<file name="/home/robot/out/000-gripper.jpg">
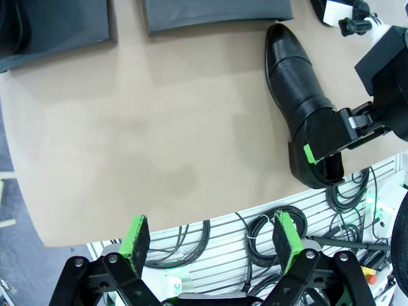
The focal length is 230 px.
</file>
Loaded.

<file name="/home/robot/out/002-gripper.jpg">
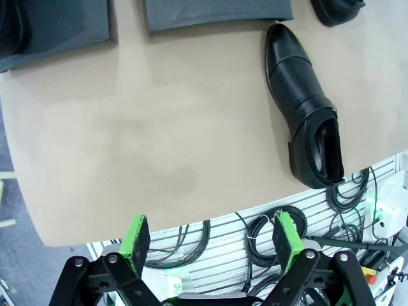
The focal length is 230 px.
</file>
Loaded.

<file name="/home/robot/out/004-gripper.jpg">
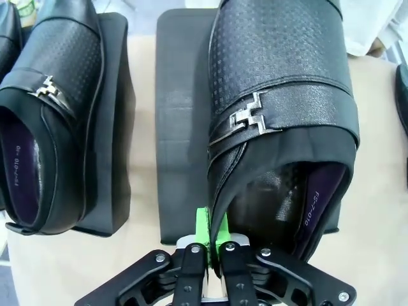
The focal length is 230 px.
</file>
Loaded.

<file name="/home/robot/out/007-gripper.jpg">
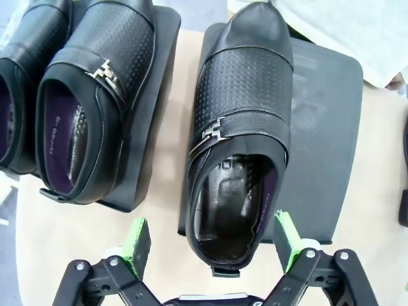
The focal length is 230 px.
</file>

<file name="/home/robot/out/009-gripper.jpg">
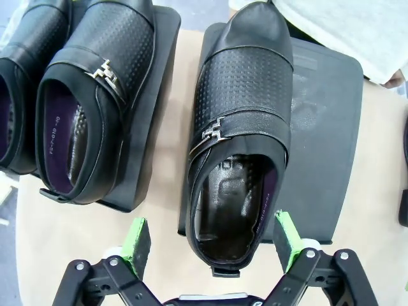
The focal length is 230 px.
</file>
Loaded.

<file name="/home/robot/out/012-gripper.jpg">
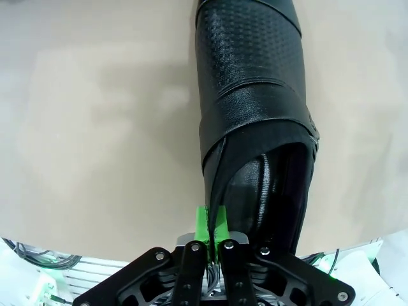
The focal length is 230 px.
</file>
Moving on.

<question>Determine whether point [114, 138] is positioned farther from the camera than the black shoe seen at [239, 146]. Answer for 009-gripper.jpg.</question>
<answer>yep</answer>
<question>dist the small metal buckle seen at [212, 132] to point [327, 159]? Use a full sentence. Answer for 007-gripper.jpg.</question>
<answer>The vector from the small metal buckle seen at [212, 132] to point [327, 159] has a length of 0.165 m.</answer>
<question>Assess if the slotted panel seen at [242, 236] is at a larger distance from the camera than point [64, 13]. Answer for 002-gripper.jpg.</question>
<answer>yep</answer>
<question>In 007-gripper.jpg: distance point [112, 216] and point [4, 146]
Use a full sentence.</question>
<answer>The estimated distance from point [4, 146] to point [112, 216] is 0.188 m.</answer>
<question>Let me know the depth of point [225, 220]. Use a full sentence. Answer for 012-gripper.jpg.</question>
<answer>Looking through the camera, point [225, 220] is about 0.125 m away.</answer>
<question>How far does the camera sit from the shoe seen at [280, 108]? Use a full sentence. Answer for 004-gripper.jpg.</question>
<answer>The camera is separated from the shoe seen at [280, 108] by 0.101 m.</answer>
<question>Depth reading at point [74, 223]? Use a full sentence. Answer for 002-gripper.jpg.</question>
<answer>From the lens, point [74, 223] is about 0.347 m away.</answer>
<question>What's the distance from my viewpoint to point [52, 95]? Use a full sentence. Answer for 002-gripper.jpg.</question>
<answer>The distance from the camera to point [52, 95] comes out to 0.309 m.</answer>
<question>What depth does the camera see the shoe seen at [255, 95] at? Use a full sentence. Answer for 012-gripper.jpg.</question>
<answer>Relative to the camera, the shoe seen at [255, 95] sits at a depth of 0.113 m.</answer>
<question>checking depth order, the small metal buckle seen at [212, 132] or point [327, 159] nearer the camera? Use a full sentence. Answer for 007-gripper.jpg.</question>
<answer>In the comparison between the small metal buckle seen at [212, 132] and point [327, 159], the closer to the camera is the small metal buckle seen at [212, 132].</answer>
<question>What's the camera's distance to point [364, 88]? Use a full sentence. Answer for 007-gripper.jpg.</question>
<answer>The camera depth at point [364, 88] is 0.360 m.</answer>
